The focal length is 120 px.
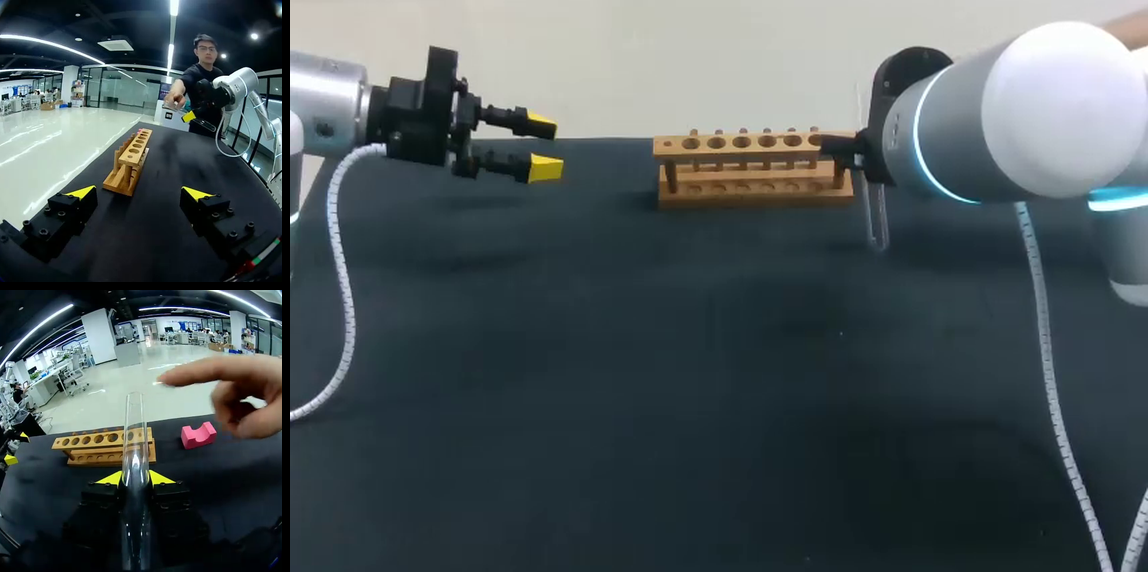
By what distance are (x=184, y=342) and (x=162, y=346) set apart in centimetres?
128.3

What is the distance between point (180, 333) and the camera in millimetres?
4710

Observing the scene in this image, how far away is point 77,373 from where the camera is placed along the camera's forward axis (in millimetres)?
2622

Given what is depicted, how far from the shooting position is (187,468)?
250 millimetres

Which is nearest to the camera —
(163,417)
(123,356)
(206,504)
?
(206,504)

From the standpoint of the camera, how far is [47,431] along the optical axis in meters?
1.77

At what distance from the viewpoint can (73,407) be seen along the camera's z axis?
218.9 centimetres

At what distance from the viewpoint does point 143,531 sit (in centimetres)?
6.9

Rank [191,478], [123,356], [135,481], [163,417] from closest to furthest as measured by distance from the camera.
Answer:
1. [135,481]
2. [191,478]
3. [163,417]
4. [123,356]

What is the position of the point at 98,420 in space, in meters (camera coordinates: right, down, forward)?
(-0.621, -0.148, 1.737)

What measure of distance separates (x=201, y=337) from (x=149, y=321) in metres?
2.93

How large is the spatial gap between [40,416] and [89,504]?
322.5 cm

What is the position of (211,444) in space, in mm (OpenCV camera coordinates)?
(180, 36, 279)

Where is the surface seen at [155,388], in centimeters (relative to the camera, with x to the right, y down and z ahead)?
(26.1, -75.6, 214.3)

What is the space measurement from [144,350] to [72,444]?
567.0 cm

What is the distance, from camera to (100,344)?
12.726 ft

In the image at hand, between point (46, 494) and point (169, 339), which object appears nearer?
point (46, 494)

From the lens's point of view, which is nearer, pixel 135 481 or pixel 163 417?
pixel 135 481

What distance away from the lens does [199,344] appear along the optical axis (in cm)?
490.3

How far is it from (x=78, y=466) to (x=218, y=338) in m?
7.60

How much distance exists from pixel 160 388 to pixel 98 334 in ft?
12.81

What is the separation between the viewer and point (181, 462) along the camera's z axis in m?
0.26

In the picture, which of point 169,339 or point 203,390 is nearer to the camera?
point 203,390
